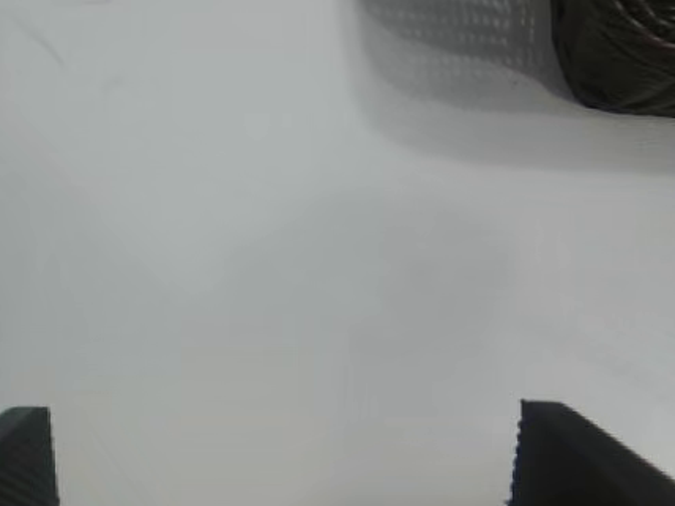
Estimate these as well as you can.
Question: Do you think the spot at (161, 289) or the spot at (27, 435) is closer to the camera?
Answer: the spot at (27, 435)

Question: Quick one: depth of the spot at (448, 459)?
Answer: around 0.326 meters

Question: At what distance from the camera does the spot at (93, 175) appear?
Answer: around 0.349 meters

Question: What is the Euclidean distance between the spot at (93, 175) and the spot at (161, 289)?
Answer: around 0.060 meters

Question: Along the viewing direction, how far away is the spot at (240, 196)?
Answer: around 0.355 meters

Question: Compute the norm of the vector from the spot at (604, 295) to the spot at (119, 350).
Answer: around 0.208 meters

